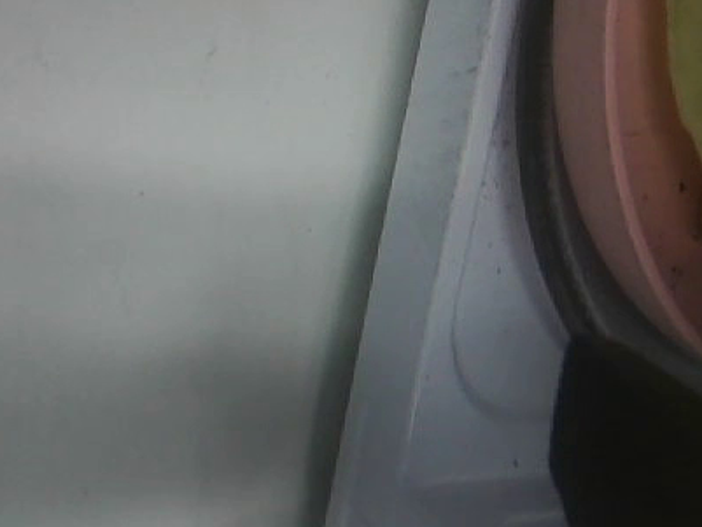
### Is the point at (701, 422) nearer the camera than the point at (62, 330) is? Reply YES or NO.
YES

### Which object has the greater depth, the point at (289, 27) or the point at (632, 449)?
point at (289, 27)

### Okay, the point at (610, 210) versus the point at (536, 263): which one's closer to the camera?
point at (610, 210)

